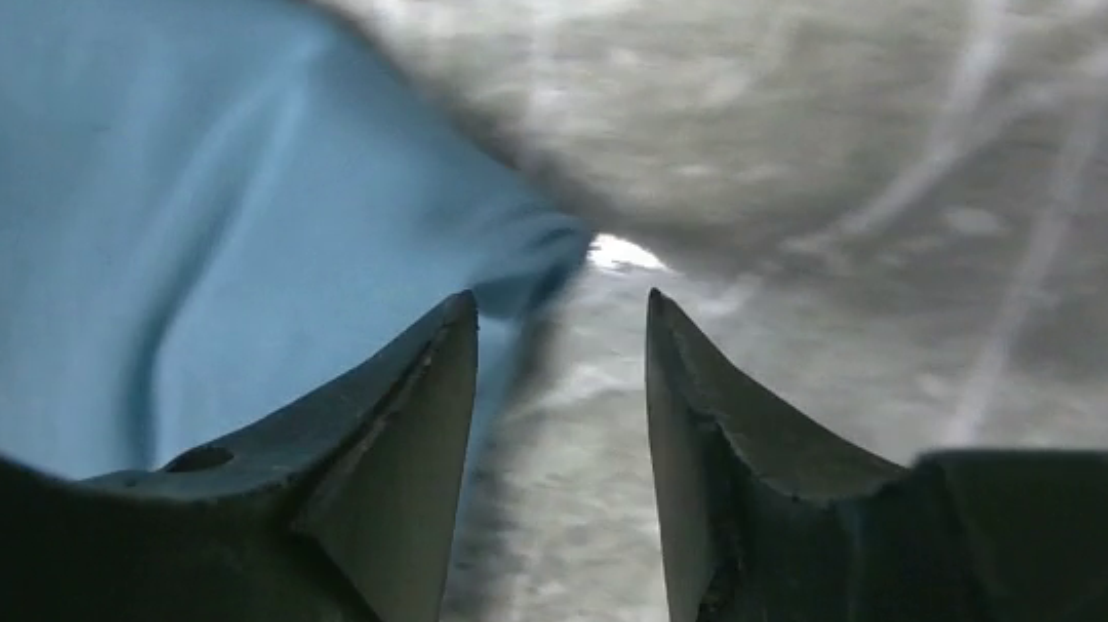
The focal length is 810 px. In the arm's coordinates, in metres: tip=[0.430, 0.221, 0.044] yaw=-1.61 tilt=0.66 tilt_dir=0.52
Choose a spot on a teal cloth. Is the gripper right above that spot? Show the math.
Teal cloth: pixel (189, 202)
Spot straight below the gripper: (611, 262)
Gap right in the image: about -0.091 m
Gap up in the image: about 0.010 m
Image right, in the arm's axes = (cos(yaw), sin(yaw)) = (cos(-1.61), sin(-1.61)) = (-0.039, -0.999)
Image up, in the arm's axes = (-sin(yaw), cos(yaw)) = (0.999, -0.039)
Move = gap right * image right + gap up * image up = -0.091 * (-0.039, -0.999) + 0.010 * (0.999, -0.039) = (0.014, 0.091) m
Target = tip + move = (0.430, 0.221) + (0.014, 0.091) = (0.444, 0.312) m
Distance to move = sqrt(0.014^2 + 0.091^2) = 0.092 m
Lined up (within 0.02 m)? 0.092 >= 0.02, so no
